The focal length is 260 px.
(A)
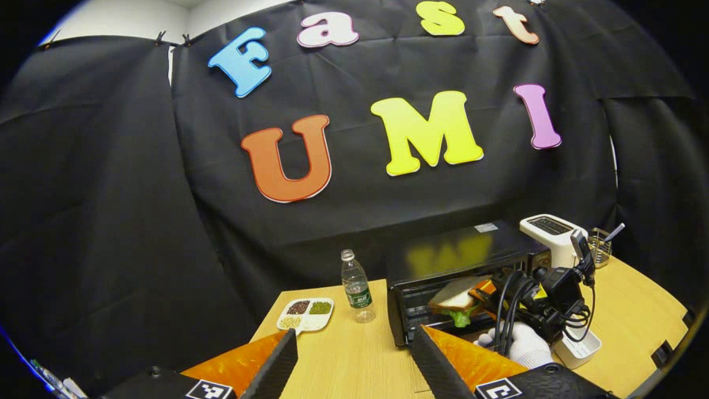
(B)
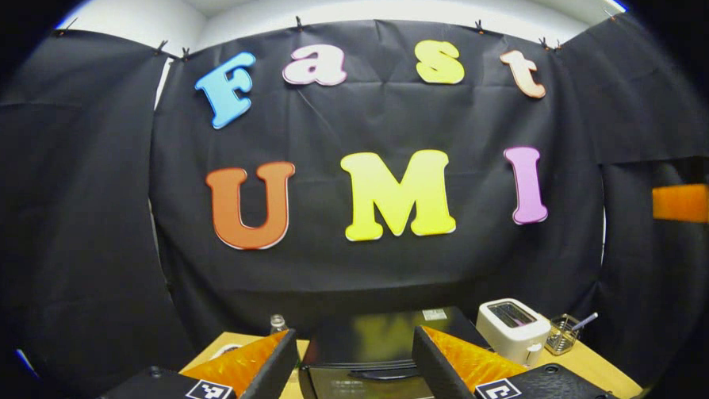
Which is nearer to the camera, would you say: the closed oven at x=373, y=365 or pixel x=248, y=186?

closed oven at x=373, y=365

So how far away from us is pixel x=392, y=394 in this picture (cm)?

28.5

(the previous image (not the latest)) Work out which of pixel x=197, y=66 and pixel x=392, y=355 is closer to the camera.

pixel x=392, y=355

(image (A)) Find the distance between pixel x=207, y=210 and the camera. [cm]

78.8

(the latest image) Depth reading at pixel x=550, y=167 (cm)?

69.6

